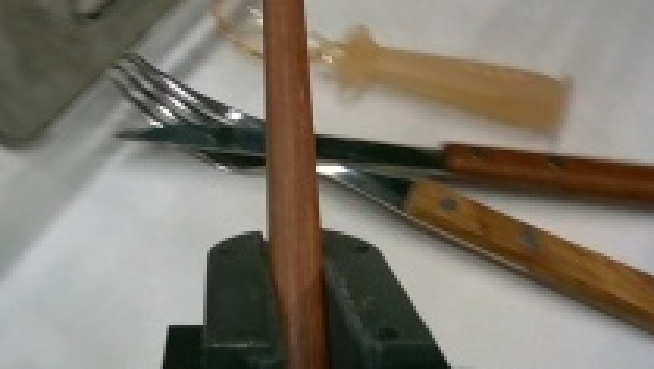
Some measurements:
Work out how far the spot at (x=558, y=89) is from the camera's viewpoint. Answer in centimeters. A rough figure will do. 25 centimeters
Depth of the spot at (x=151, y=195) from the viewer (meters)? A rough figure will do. 0.22 meters
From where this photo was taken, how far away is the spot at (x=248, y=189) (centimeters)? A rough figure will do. 23 centimeters
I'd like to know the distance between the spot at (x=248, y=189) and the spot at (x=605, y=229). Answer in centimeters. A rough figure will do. 12 centimeters
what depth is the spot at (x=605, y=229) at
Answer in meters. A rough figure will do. 0.24 meters
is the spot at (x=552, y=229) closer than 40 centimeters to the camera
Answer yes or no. Yes
